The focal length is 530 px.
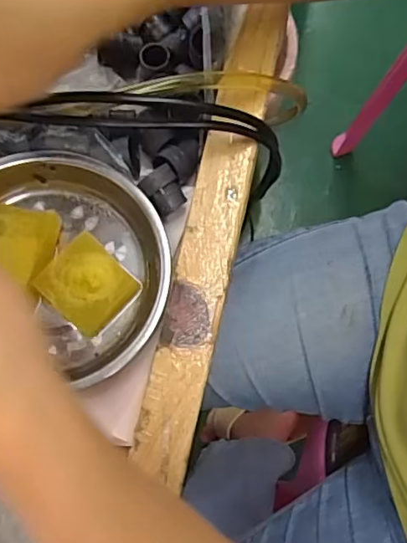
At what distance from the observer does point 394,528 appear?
0.368m

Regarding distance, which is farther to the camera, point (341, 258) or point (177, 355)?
point (341, 258)

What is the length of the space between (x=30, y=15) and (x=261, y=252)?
0.843ft

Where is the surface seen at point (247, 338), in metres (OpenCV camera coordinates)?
(0.034, 0.054, 0.409)

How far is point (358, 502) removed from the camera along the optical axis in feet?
1.281

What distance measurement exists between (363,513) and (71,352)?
25.7 cm

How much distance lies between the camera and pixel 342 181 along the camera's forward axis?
3.403ft

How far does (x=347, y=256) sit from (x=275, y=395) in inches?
4.89

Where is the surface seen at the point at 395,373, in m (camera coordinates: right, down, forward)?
(0.131, 0.071, 0.357)

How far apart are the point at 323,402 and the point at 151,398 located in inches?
8.50

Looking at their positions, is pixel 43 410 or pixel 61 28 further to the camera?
pixel 61 28

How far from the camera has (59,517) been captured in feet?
0.535

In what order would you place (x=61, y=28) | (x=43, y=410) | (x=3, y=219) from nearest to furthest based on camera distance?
(x=43, y=410) < (x=61, y=28) < (x=3, y=219)

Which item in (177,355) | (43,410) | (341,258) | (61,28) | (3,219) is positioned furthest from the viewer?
(341,258)

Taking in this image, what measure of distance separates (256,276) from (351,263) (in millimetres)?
72

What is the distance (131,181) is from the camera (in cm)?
30.0

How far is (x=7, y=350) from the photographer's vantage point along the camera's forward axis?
0.167 meters

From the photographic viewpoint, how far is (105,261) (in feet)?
0.946

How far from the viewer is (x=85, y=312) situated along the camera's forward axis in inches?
11.06

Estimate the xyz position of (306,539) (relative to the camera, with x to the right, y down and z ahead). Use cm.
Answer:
(8.0, 20.9, 39.1)

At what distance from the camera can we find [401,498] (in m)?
0.355

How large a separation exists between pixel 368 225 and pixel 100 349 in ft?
0.826

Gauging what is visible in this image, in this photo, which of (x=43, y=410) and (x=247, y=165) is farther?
(x=247, y=165)
